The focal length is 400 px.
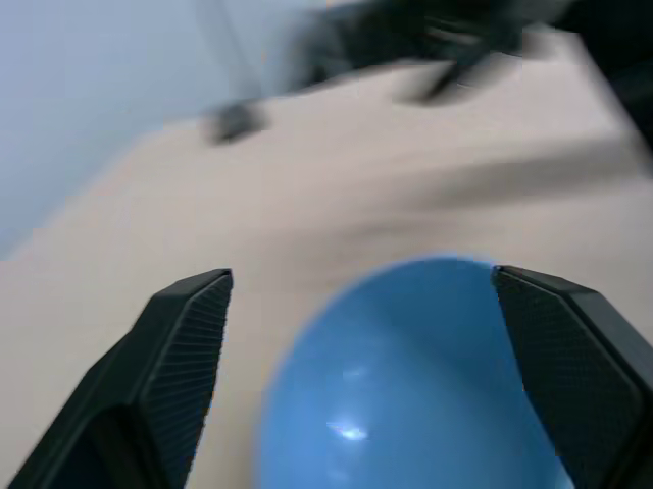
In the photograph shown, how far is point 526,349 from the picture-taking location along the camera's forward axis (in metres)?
0.08

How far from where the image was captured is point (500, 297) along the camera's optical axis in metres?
0.10

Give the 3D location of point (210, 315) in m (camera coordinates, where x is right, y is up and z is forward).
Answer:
(-0.024, -0.015, 0.085)

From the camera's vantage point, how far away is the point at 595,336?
0.211 ft

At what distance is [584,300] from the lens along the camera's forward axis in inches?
2.84

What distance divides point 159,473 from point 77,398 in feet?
0.06

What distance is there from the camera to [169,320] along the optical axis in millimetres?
68

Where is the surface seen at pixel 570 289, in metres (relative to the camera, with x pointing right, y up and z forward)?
(0.047, -0.008, 0.076)

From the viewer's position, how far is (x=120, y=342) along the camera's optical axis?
64mm

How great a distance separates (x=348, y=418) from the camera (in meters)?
0.21

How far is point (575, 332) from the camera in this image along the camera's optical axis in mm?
68

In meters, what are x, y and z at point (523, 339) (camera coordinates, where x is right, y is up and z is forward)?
(0.042, -0.020, 0.085)

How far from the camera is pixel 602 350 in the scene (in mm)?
63
